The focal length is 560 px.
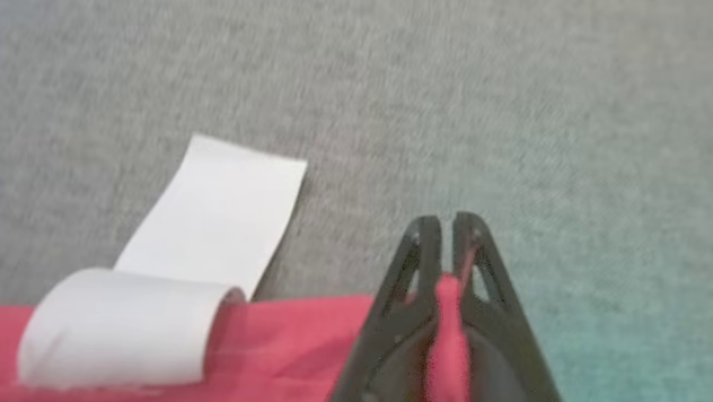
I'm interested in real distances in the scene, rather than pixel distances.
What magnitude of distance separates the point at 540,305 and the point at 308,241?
49 mm

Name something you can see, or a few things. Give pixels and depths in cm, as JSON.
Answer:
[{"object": "small white tag", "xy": [167, 279], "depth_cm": 10.0}]

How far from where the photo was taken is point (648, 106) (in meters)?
0.137

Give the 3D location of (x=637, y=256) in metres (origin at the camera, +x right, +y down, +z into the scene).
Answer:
(0.062, 0.012, 0.116)

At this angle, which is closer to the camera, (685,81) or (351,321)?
(351,321)

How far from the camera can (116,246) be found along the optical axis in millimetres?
116

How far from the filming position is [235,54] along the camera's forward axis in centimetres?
14.1

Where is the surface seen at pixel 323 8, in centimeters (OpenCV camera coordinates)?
(-0.9, -5.2, 15.1)

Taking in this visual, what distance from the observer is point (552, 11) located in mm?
155

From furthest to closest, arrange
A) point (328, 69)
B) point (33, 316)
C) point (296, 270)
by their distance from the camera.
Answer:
1. point (328, 69)
2. point (296, 270)
3. point (33, 316)

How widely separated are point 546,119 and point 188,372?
9.7 centimetres

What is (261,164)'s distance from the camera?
0.125m

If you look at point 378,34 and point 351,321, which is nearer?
point 351,321

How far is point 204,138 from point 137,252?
0.029 m

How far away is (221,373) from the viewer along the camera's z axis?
0.094 metres

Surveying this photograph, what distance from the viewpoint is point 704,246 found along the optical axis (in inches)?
4.61

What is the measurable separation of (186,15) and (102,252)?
0.066 meters

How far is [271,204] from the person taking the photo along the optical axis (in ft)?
0.392
